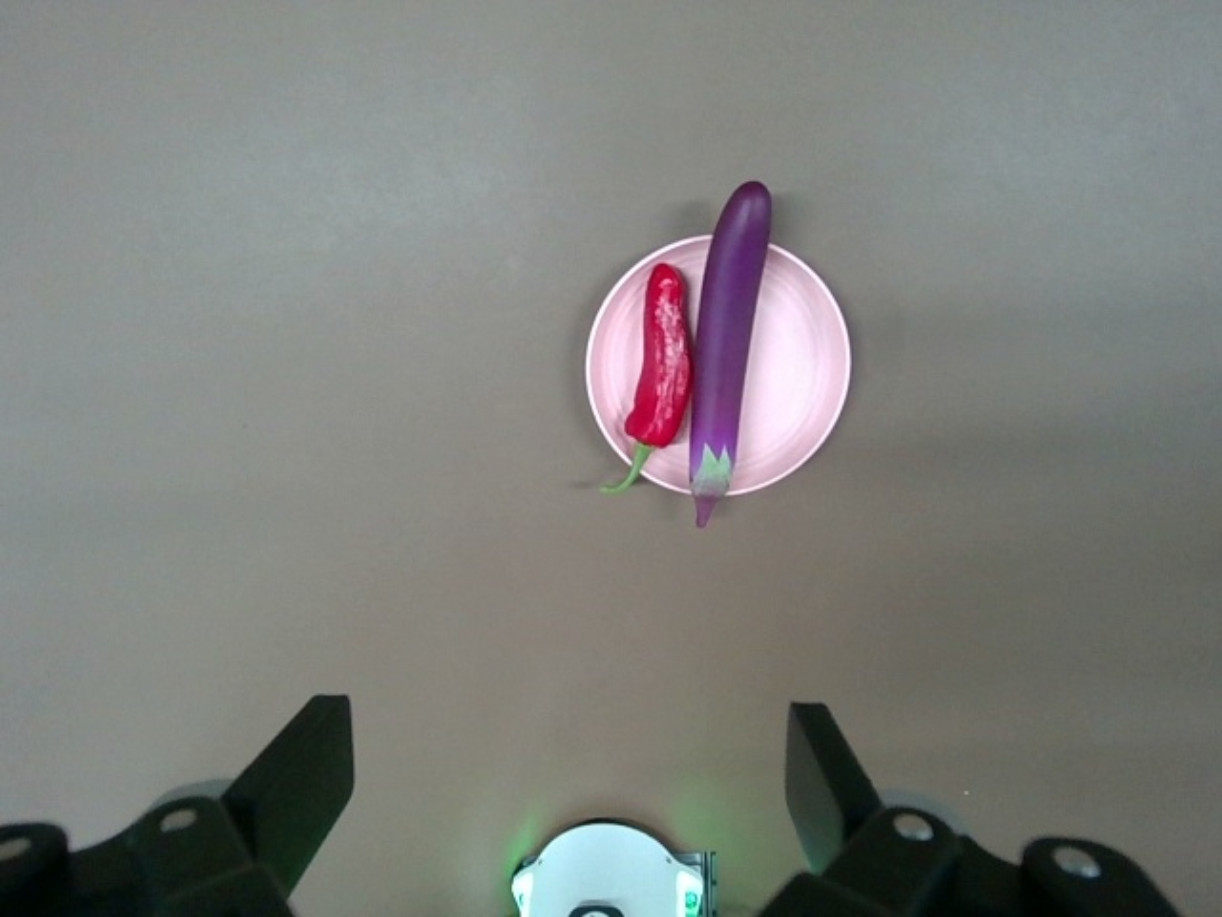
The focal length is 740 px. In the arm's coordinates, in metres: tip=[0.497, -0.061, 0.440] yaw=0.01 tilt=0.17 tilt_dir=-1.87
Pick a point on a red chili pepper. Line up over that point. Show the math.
Red chili pepper: pixel (663, 386)
Going straight down, the gripper lands at: (631, 412)
Gap right in the picture ≈ 0.025 m
Gap up in the picture ≈ 0.021 m
Picture right, in the arm's axes = (cos(yaw), sin(yaw)) = (cos(0.01), sin(0.01)) = (1.000, 0.010)
Picture up, in the arm's axes = (-sin(yaw), cos(yaw)) = (-0.010, 1.000)
Move = gap right · picture right + gap up · picture up = 0.025 · (1.000, 0.010) + 0.021 · (-0.010, 1.000) = (0.025, 0.021) m
New position = tip + move = (0.497, -0.061) + (0.025, 0.021) = (0.522, -0.040) m
Length of the move = √(0.025² + 0.021²) = 0.033 m
Lined up before the move (within 0.02 m)? 0.033 ≥ 0.02, so no
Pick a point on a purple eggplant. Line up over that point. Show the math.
Purple eggplant: pixel (745, 224)
Going straight down, the gripper lands at: (631, 412)
Gap right in the picture ≈ 0.079 m
Gap up in the picture ≈ 0.133 m
Picture right, in the arm's axes = (cos(yaw), sin(yaw)) = (cos(0.01), sin(0.01)) = (1.000, 0.010)
Picture up, in the arm's axes = (-sin(yaw), cos(yaw)) = (-0.010, 1.000)
Move = gap right · picture right + gap up · picture up = 0.079 · (1.000, 0.010) + 0.133 · (-0.010, 1.000) = (0.078, 0.134) m
New position = tip + move = (0.497, -0.061) + (0.078, 0.134) = (0.575, 0.073) m
Length of the move = √(0.078² + 0.134²) = 0.155 m
Lined up before the move (within 0.02 m)? 0.155 ≥ 0.02, so no
